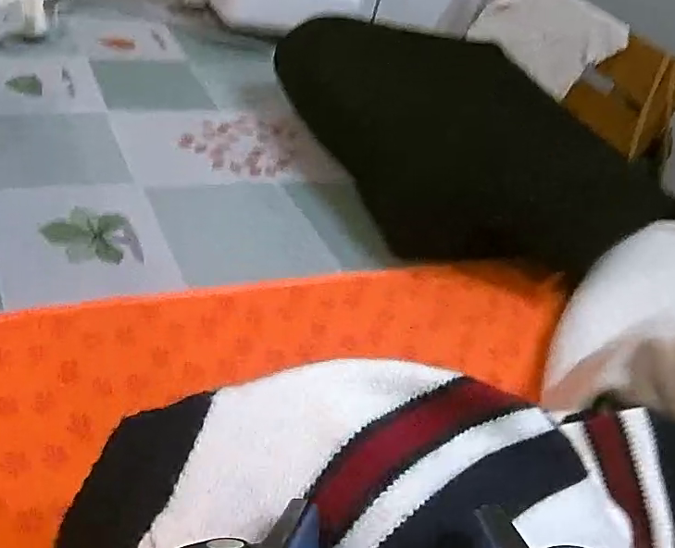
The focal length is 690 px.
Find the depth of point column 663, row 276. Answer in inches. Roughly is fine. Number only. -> 17
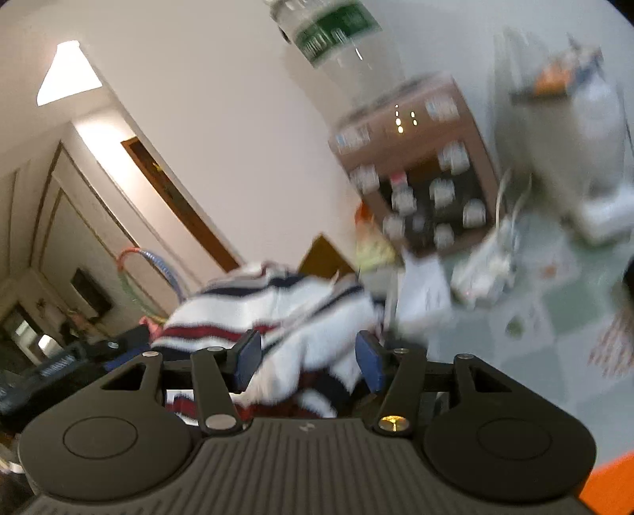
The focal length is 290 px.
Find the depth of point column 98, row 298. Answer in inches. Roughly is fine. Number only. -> 115
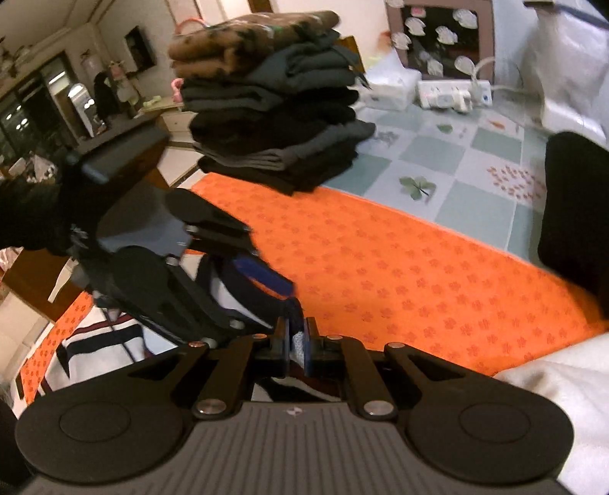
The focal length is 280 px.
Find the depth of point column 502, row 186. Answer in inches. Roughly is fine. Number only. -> 13
